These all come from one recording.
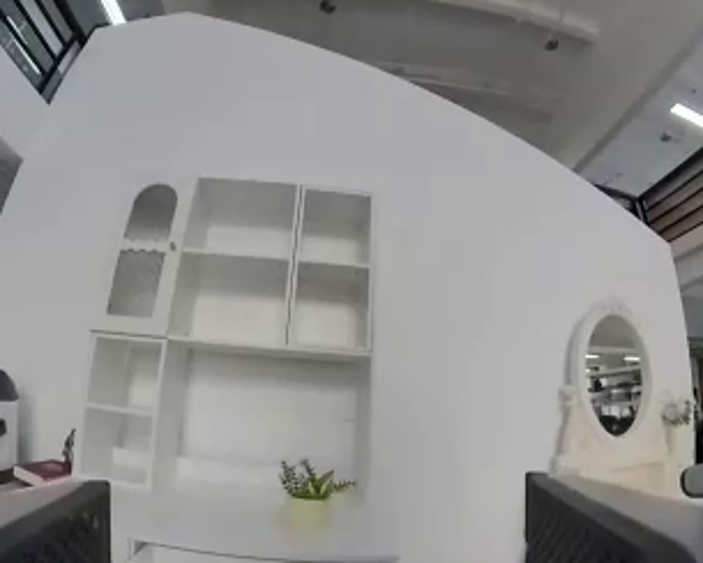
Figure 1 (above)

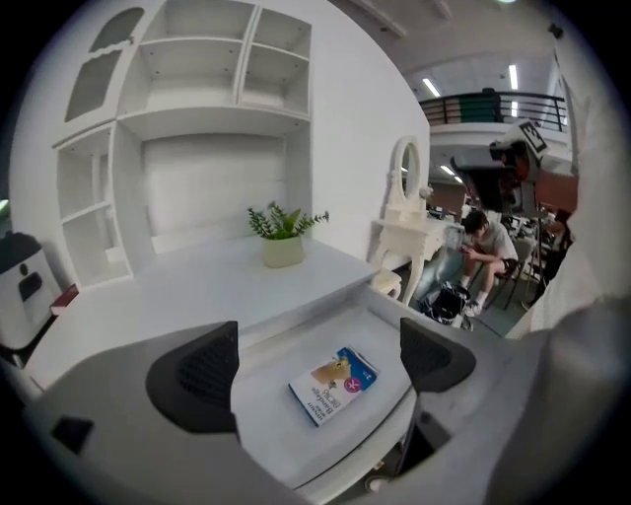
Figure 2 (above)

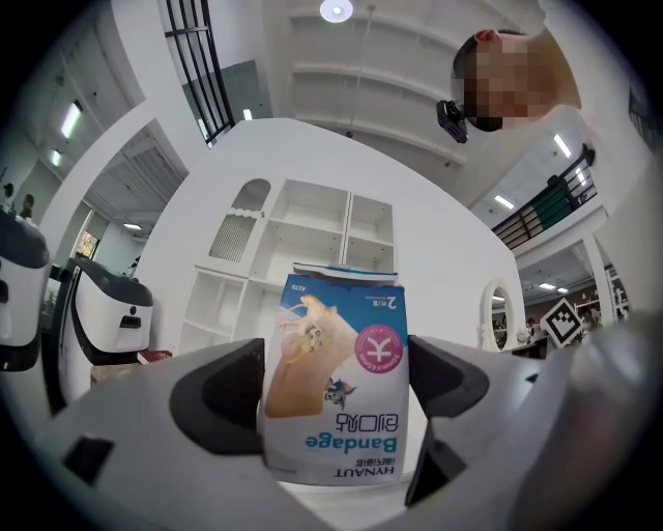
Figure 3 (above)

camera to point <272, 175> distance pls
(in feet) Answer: about 2.8 feet
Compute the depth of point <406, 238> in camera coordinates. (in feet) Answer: about 3.7 feet
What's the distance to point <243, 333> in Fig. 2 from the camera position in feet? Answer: about 0.7 feet
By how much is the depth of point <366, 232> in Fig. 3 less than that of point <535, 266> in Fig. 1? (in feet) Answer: 1.6 feet
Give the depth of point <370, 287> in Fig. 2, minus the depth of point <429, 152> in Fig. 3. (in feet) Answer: -11.3 feet
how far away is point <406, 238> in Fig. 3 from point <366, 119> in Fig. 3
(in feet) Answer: about 15.3 feet
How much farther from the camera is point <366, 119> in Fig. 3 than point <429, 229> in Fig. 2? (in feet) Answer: 8.4 feet
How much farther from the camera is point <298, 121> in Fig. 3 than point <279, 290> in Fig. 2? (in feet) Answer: 4.8 feet
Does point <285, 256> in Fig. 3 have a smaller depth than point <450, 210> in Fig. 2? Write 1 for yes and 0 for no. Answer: 1
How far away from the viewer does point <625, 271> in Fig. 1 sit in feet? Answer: about 5.5 feet
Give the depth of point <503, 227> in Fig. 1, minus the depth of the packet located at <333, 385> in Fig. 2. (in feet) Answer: 4.8 feet
